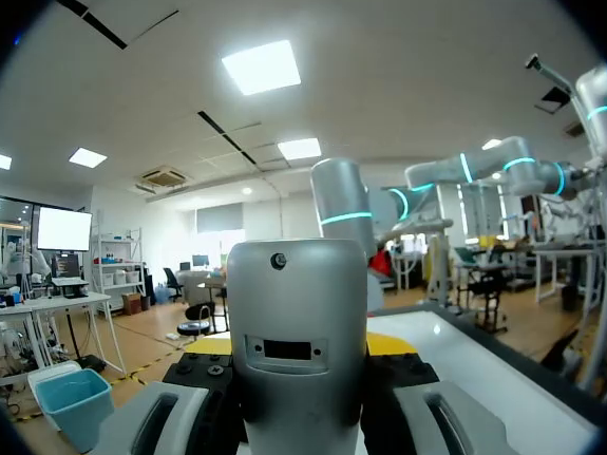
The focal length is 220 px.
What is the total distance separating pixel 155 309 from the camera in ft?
11.596

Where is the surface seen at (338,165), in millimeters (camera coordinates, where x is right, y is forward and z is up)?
(62, 389, 112)

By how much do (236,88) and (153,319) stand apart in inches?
143.90

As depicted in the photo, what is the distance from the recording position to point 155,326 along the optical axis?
2.590 m

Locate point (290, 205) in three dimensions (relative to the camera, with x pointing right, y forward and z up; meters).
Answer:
(-0.290, 5.119, 0.509)

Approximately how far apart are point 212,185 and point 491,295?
16.162ft

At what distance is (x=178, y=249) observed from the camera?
17.159ft

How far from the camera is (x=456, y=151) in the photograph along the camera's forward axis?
3323mm

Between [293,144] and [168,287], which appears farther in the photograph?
[168,287]

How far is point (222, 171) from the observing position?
3982mm

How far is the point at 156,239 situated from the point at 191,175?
2025 millimetres

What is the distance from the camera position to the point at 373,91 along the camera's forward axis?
2032 mm

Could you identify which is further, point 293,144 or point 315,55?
point 293,144

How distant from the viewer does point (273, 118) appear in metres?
2.524

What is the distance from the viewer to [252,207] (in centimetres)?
521.3

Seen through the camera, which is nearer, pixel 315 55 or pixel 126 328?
pixel 315 55

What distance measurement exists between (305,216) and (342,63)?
11.984ft

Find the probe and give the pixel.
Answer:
[297,335]
